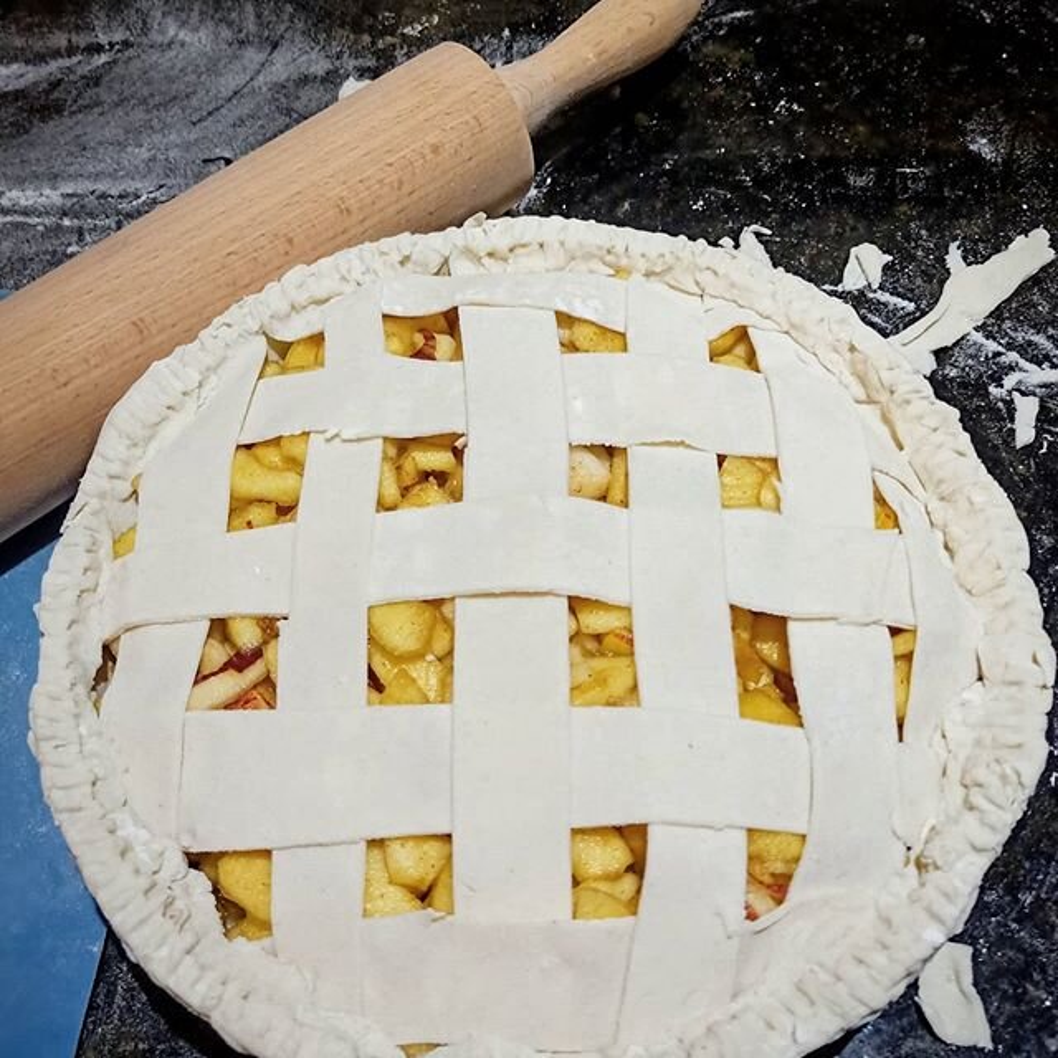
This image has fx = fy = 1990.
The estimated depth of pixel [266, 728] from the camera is 534 millimetres.
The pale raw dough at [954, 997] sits 606 millimetres from the camera.
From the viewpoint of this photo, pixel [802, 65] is 786 millimetres away.
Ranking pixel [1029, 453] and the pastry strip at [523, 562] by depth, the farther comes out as pixel [1029, 453].
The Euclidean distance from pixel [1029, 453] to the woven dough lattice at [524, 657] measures 250 millimetres.
